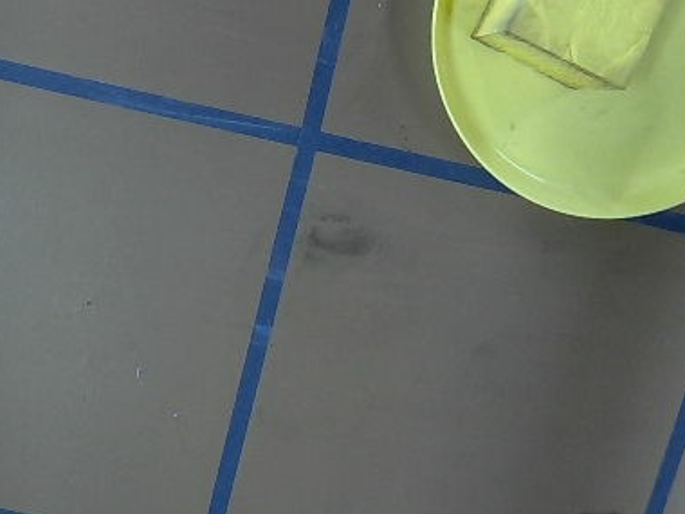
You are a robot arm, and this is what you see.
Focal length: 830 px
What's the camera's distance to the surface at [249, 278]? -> About 17.1 inches.
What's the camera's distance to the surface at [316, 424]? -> About 17.9 inches.
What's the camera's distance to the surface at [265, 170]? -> About 16.7 inches.
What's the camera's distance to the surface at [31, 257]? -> About 16.5 inches.
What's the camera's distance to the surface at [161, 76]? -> About 16.1 inches.
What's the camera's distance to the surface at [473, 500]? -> About 18.7 inches.
